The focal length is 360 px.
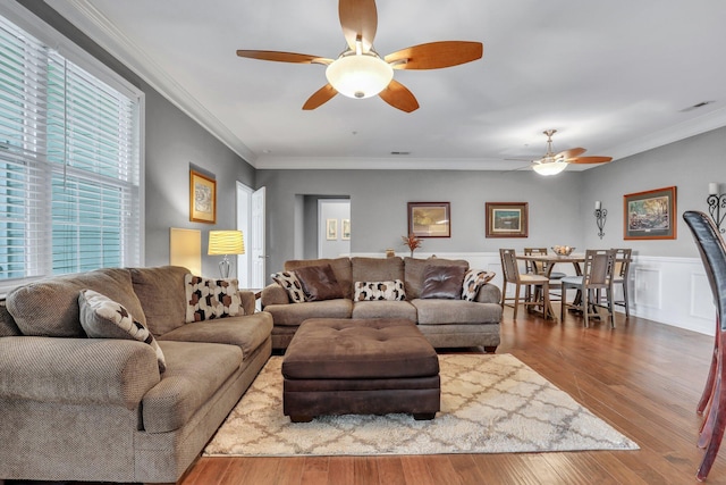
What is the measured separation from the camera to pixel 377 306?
3.72 metres

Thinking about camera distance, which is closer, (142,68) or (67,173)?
(67,173)

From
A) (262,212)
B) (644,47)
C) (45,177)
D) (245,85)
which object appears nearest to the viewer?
(45,177)

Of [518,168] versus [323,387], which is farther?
[518,168]

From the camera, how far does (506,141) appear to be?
5.34 metres

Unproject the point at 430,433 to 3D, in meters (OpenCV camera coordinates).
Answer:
(0.38, 1.06, 2.03)

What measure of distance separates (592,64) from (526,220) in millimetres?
3992

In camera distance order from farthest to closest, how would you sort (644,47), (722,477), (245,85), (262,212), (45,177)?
(262,212), (245,85), (644,47), (45,177), (722,477)

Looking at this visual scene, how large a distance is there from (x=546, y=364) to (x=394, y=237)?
12.2 feet

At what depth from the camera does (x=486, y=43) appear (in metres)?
2.70

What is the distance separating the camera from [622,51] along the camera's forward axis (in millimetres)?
2814

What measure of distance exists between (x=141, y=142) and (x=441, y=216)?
16.0ft

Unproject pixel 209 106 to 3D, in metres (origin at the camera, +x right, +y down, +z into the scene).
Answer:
(-1.67, -1.48, 3.95)

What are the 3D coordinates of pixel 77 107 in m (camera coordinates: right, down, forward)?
(-1.87, -0.88, 2.39)

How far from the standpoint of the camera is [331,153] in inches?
241

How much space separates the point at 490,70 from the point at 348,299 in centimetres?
267

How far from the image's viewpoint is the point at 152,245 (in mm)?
3146

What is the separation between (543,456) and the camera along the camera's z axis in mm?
1838

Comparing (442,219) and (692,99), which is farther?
(442,219)

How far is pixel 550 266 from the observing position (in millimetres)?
5285

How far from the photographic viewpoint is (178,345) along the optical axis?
220cm

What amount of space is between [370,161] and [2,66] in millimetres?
5033

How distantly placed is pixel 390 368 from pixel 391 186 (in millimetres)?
4818
